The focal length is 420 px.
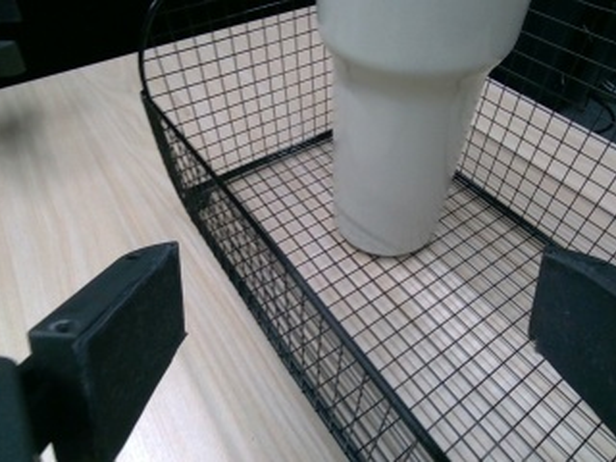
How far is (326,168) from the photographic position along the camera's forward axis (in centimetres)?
37.1

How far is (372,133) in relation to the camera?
220 mm

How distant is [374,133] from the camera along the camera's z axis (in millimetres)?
219

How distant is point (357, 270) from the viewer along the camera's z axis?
0.29 m

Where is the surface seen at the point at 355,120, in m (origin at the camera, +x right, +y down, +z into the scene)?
(0.025, -0.059, 0.222)

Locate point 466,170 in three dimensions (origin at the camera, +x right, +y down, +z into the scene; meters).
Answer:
(0.138, -0.053, 0.361)

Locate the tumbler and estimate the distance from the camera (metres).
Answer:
(405, 124), 0.209 metres

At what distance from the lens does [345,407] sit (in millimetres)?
230

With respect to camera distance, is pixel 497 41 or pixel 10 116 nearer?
pixel 497 41

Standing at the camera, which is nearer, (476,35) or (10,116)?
(476,35)

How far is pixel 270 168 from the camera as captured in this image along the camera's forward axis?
1.214 feet

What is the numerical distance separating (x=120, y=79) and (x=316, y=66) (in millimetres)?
229

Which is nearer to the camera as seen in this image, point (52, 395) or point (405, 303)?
point (52, 395)

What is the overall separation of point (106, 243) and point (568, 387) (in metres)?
0.32

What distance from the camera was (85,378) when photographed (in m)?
0.06

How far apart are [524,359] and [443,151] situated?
133 millimetres

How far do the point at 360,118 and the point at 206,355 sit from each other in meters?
0.17

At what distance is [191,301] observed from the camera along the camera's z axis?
11.11 inches
